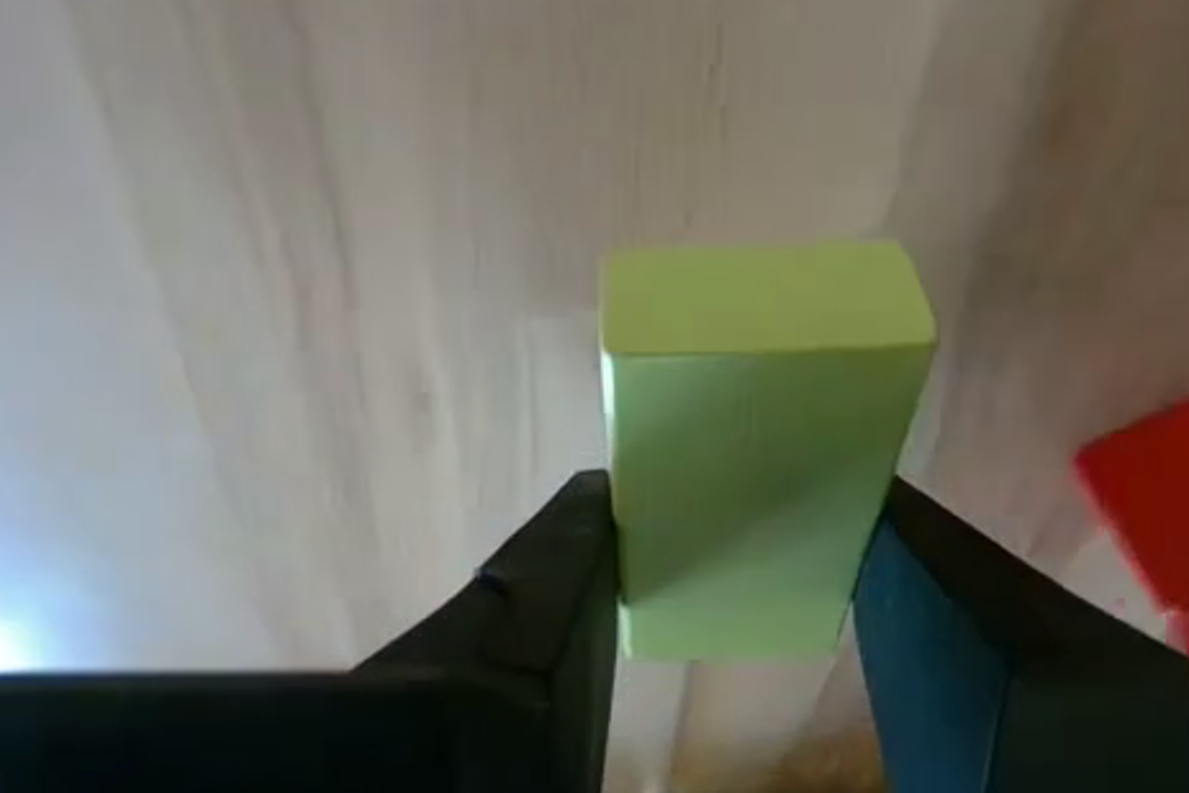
Edge to edge, how wide is the green block? Use inches.
1.1 in

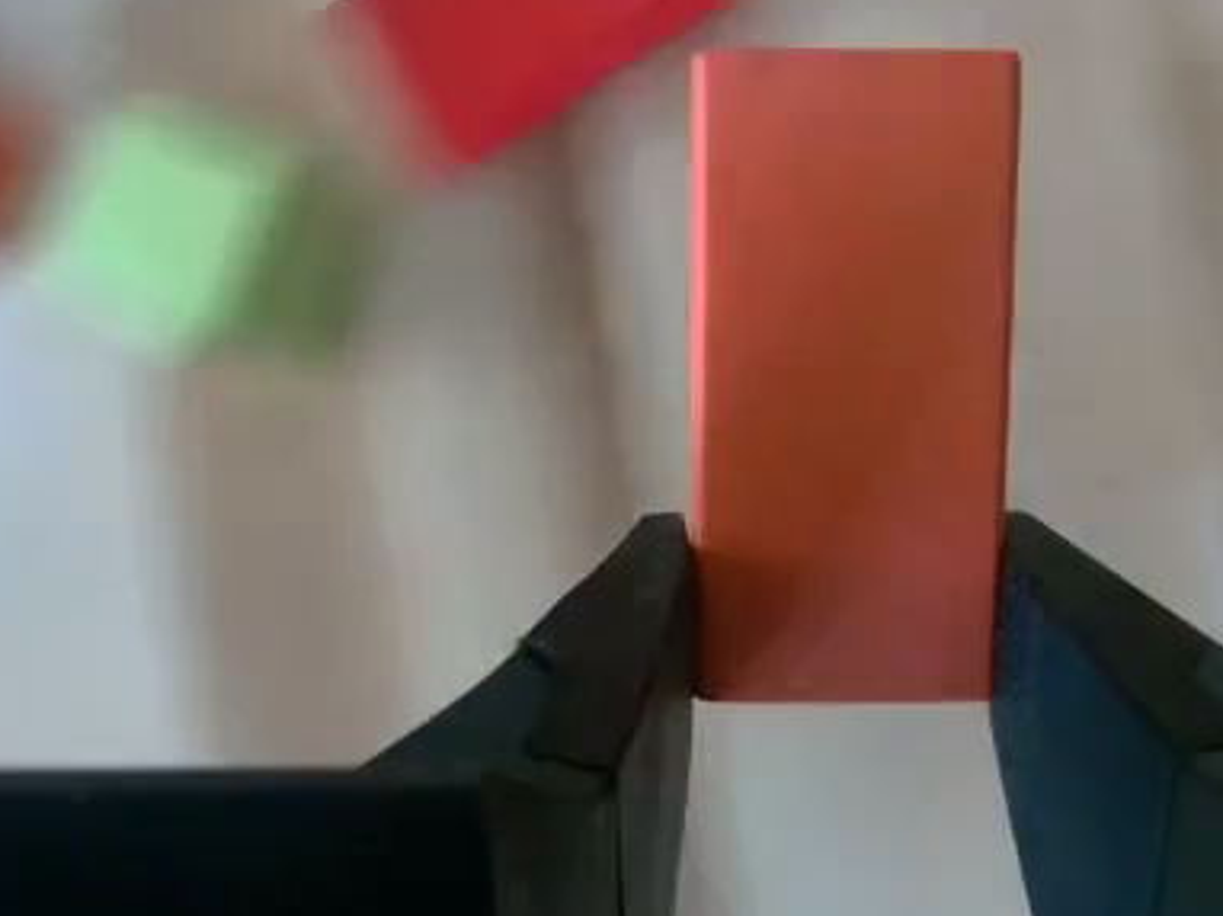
Edge to edge, how wide is the orange block @ (853,142)? Use inches.
1.1 in

